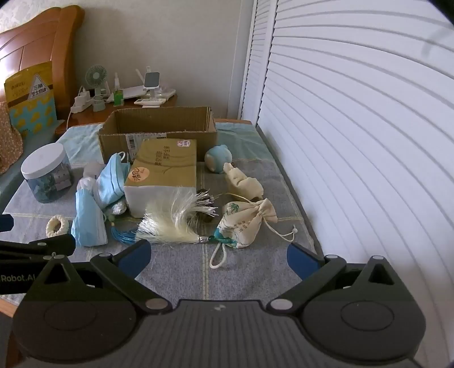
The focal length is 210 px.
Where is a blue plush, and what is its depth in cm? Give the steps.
Position in the image: (218, 158)
Opposite edges: (208, 169), (227, 147)
Span in the image = √((227 − 208)² + (169 − 147)²) = 29 px
True span ≈ 5.1 cm
Depth = focal length × true span ÷ span in the image = 210 × 5.1 ÷ 29 = 36.9 cm
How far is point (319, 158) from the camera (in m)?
0.296
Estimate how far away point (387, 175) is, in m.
0.161
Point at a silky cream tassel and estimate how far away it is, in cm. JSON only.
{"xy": [173, 224], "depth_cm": 26.8}
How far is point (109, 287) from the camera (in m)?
0.064
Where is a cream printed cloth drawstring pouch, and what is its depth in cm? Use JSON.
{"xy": [244, 224], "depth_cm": 25.0}
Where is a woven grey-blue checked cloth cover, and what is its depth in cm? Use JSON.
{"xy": [182, 272], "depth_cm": 23.5}
